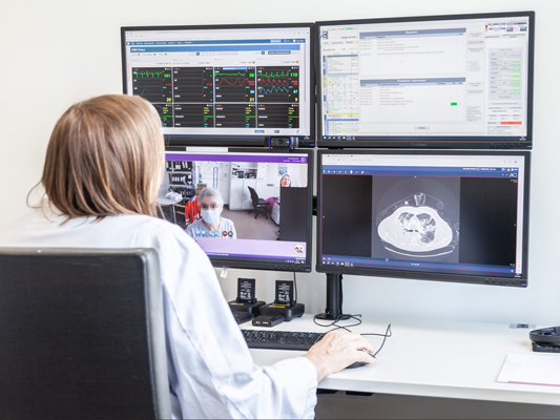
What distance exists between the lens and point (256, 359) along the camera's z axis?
147cm

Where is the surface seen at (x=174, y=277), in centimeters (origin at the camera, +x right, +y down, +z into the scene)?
(-18, 11, 97)

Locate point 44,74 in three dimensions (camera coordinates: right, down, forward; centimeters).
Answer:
(-92, -53, 225)

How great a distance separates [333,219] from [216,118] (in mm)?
537

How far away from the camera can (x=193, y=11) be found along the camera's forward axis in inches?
82.5

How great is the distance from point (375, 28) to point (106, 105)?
1014mm

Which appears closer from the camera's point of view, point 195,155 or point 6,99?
point 195,155

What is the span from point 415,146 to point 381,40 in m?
0.35

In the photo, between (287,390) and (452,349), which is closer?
(287,390)

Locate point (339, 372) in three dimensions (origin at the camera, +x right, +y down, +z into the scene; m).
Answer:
(0.14, 0.39, 1.37)

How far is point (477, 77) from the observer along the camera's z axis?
172 cm

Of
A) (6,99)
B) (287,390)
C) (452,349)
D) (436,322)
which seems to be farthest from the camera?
(6,99)

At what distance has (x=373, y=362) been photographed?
1425 millimetres

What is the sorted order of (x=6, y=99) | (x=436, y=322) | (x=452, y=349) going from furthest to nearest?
(x=6, y=99), (x=436, y=322), (x=452, y=349)

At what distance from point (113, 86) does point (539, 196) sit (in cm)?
156

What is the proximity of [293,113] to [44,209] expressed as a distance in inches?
39.6

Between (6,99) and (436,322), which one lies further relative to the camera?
(6,99)

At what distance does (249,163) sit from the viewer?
187cm

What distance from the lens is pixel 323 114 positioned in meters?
1.87

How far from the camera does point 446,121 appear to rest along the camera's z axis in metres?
1.76

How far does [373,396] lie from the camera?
2079mm

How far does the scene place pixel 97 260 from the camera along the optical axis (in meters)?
0.87

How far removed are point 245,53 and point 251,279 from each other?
766mm
